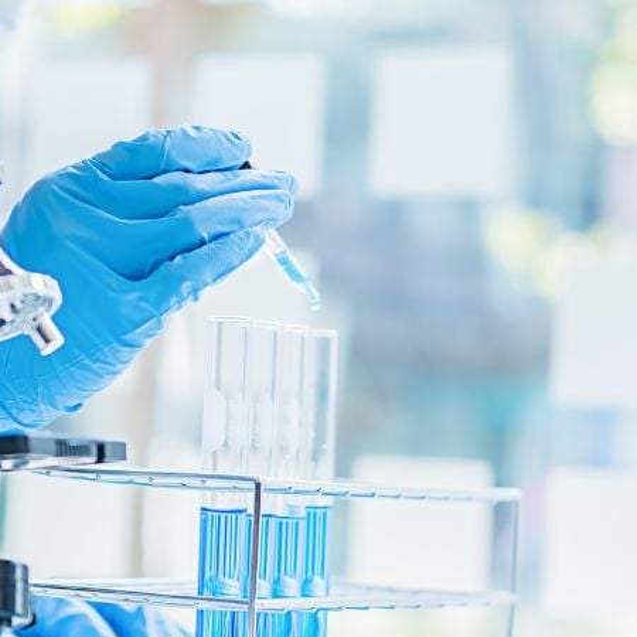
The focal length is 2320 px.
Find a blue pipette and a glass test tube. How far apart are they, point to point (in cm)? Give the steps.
Blue pipette: at (289, 262), depth ~ 89.4 cm
Glass test tube: at (222, 521), depth ~ 87.2 cm
Offset in the image plane ~ 10.3 cm
Depth offset = 89.4 - 87.2 = 2.2 cm
Distance = sqrt(offset in the image plane**2 + depth offset**2) = sqrt(10.3**2 + 2.2**2) = 10.5 cm
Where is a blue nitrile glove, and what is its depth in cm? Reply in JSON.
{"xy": [102, 272], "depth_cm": 85.7}
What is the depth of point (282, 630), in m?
0.875
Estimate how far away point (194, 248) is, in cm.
86.2
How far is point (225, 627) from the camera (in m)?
0.860
